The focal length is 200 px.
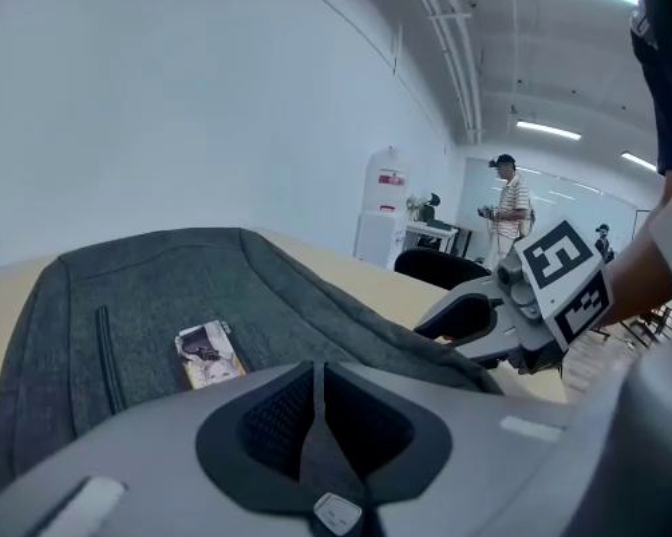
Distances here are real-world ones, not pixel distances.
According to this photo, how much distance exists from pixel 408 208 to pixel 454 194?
234.8cm

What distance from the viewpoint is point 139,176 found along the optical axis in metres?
0.414

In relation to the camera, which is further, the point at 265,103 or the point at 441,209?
the point at 441,209

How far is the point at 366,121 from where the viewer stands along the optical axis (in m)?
1.156

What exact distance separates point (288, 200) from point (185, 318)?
854 millimetres

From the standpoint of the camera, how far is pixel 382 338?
19.0cm

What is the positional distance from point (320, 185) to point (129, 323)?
1.050 metres

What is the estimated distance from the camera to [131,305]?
128 millimetres

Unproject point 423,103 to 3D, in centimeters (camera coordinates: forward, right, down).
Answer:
(178.7, 99.7, -178.8)

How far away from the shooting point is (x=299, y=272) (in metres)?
0.261

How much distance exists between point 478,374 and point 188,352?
209mm

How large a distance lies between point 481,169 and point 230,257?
15.212 feet

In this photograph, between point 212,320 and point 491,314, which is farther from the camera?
point 491,314

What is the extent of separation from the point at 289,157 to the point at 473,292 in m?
0.895

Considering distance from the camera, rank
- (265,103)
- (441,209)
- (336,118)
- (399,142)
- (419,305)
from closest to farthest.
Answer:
(419,305) < (265,103) < (336,118) < (399,142) < (441,209)

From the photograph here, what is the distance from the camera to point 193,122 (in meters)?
0.479

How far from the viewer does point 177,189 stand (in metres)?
0.524

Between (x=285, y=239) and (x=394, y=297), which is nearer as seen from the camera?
(x=394, y=297)

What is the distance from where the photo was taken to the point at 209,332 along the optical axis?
0.438 feet

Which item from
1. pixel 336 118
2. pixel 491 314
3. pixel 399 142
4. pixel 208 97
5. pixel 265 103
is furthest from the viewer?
pixel 399 142

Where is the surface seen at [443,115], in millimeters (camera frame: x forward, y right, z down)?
(2411, 1630, -2225)

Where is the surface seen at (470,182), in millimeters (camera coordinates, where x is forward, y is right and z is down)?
(3448, 2643, -1650)

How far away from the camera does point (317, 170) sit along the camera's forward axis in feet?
3.237
